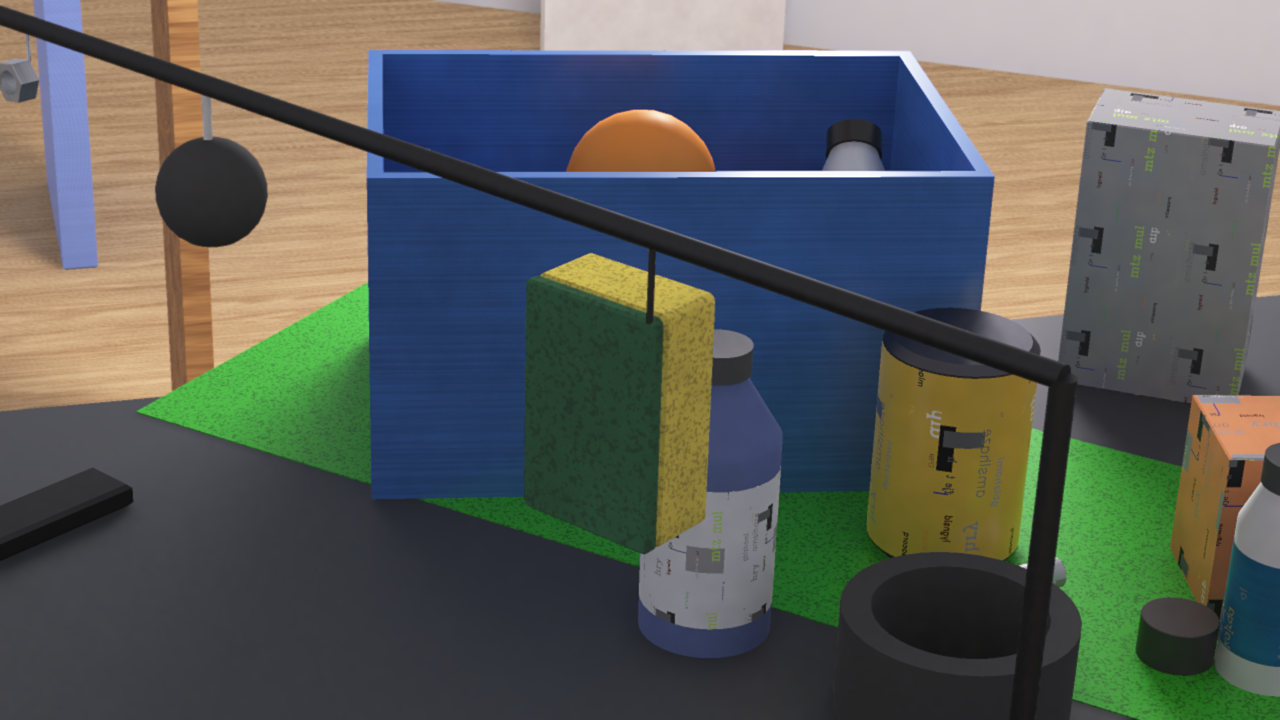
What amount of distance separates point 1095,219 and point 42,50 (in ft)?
8.067

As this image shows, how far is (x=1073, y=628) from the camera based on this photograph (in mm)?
981

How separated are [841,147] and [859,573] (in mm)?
297

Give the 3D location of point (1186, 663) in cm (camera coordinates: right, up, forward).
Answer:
(24.2, -13.5, 103.7)

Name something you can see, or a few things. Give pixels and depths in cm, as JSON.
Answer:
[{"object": "can", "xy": [950, 444], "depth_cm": 108.2}, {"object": "box", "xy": [1168, 244], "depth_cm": 126.6}]

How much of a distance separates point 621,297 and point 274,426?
485mm

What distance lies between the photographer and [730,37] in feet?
14.435

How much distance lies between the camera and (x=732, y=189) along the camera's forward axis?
1.113 m

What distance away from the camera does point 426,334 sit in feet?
3.704

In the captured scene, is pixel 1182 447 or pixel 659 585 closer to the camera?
pixel 659 585

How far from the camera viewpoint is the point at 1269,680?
1024mm

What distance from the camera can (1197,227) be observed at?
1.257 metres

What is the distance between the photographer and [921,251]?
1137 mm

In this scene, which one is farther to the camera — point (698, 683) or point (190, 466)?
point (190, 466)

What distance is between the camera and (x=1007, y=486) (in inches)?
43.33

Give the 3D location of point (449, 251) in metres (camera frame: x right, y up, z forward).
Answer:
(-0.091, 0.052, 1.112)

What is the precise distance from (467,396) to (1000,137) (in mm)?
3060

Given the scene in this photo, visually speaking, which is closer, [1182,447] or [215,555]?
[215,555]
